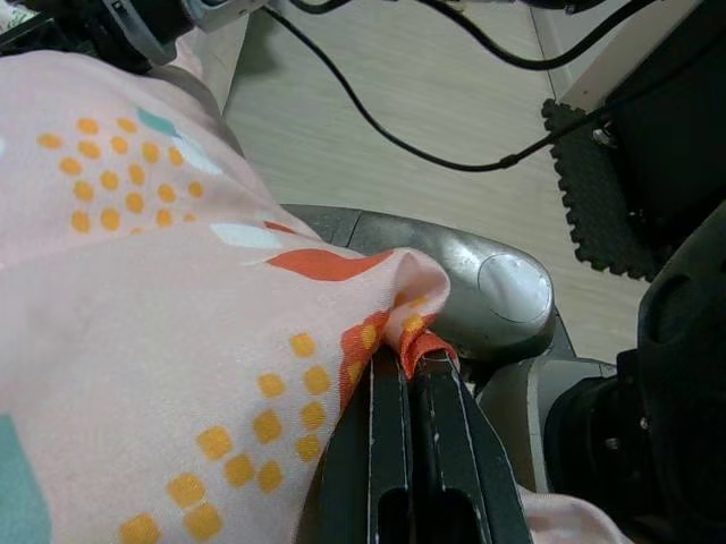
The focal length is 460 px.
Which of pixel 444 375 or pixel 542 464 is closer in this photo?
pixel 444 375

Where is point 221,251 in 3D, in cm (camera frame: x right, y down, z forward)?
(-3.4, -0.5, 10.7)

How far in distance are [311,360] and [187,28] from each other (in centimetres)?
24.4

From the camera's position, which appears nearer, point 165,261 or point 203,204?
point 165,261

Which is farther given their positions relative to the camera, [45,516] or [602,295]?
[602,295]

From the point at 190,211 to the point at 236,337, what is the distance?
72 mm

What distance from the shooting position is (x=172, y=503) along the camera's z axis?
6.5cm

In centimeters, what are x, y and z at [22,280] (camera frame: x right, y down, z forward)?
(-7.0, 0.2, 9.4)

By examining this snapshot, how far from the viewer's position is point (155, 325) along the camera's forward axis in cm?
8.2

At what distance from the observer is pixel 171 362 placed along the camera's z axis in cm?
7.6

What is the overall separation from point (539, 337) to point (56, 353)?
0.33 m

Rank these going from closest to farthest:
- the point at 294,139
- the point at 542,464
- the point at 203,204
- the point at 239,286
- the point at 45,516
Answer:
the point at 45,516 < the point at 239,286 < the point at 203,204 < the point at 542,464 < the point at 294,139

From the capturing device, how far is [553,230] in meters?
1.05

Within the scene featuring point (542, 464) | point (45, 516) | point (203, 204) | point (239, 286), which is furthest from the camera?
point (542, 464)

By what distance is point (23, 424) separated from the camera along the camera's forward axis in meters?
0.07

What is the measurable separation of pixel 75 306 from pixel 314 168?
35.38 inches

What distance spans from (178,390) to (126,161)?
91 mm

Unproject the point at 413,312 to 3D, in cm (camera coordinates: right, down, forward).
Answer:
(0.9, 0.8, 9.2)

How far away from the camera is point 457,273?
35.2 cm

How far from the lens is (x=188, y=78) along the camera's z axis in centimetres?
26.7

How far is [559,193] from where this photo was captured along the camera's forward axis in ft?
3.68

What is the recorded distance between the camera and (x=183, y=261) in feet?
0.33

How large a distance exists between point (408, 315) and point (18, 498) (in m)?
0.07
